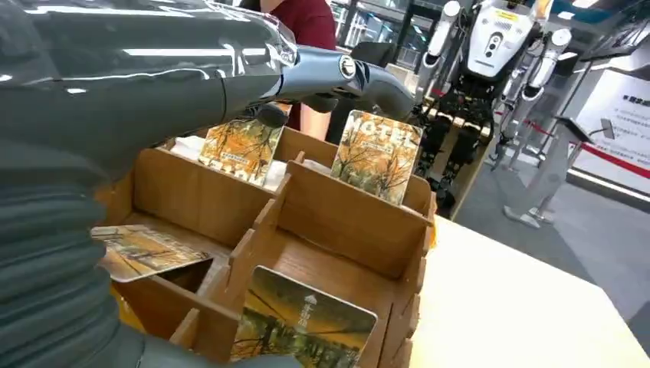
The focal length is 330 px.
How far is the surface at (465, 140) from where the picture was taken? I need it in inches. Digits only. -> 74.8
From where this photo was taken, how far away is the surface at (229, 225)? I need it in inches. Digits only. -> 8.7
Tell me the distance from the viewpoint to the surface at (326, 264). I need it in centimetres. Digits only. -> 23.0
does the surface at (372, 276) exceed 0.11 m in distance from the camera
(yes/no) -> Yes
